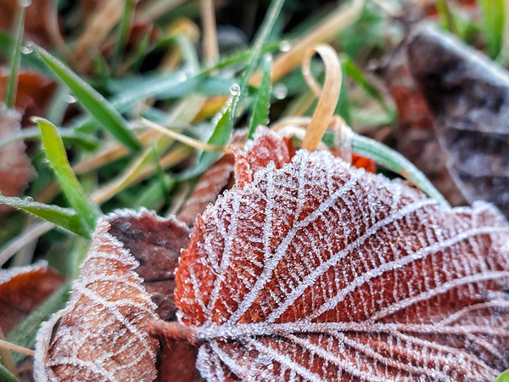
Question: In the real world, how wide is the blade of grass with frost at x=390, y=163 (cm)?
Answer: about 0.4 centimeters

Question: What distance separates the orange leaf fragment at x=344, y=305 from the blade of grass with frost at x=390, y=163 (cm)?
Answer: about 3.4 centimeters

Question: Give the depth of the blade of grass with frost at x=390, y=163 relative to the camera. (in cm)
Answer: about 12.0 centimeters

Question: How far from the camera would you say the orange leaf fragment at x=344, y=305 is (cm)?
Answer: about 10.1 centimeters

